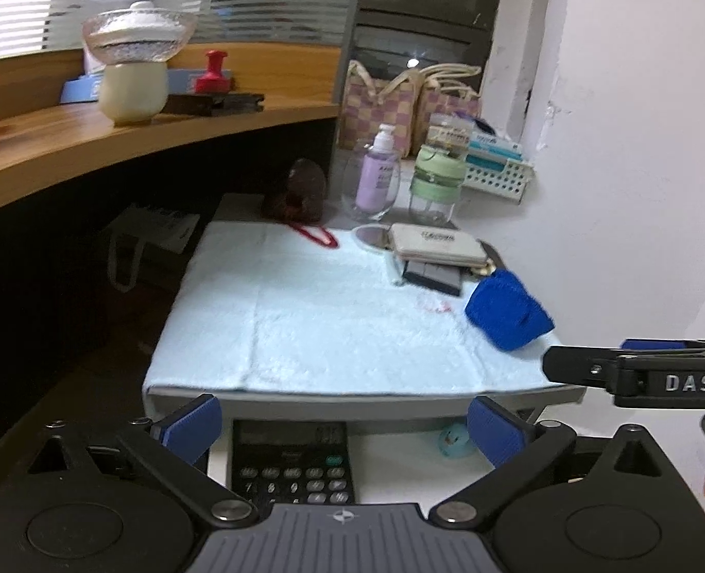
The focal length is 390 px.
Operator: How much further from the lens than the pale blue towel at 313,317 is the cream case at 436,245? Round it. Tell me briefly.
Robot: 11 centimeters behind.
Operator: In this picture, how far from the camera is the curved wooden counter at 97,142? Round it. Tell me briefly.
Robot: Depth: 23 centimeters.
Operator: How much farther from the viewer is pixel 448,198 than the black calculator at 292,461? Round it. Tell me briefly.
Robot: Around 23 centimeters deeper.
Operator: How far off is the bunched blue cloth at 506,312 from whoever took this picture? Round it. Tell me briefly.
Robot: Estimated at 34 centimeters.
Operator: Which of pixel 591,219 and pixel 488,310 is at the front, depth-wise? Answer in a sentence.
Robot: The nearer one is pixel 488,310.
